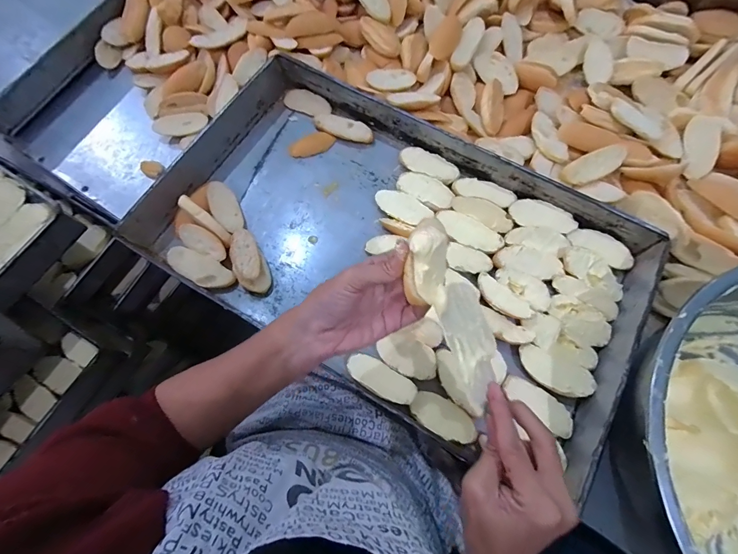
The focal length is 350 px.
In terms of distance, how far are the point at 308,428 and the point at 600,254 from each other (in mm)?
443

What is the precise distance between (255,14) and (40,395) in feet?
2.231

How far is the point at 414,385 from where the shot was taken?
1.393ft

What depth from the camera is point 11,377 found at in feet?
1.195

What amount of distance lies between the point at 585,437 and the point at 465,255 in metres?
0.250

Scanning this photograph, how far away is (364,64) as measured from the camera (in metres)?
0.608

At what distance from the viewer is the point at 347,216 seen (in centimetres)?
52.8

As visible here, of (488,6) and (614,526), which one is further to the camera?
(488,6)

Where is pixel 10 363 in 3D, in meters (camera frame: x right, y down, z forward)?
(-0.359, 0.087, 0.354)

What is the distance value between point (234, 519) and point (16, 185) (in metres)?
0.563

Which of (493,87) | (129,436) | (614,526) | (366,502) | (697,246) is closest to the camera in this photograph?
(366,502)

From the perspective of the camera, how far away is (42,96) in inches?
22.94

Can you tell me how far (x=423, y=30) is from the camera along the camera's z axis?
1.999 feet

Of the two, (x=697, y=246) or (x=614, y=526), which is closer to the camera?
(x=614, y=526)

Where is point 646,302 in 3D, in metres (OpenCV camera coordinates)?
(0.328, 0.030, 0.418)

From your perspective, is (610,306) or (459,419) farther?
(610,306)

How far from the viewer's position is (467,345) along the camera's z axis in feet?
0.947

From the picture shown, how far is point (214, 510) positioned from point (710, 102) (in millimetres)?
796

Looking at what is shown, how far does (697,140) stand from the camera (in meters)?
0.516

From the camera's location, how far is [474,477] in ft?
0.914

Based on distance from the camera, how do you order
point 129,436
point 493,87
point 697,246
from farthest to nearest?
point 493,87 > point 697,246 > point 129,436

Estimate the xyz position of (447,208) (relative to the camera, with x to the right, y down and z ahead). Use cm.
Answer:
(11.3, -9.8, 51.0)

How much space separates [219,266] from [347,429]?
0.908 ft
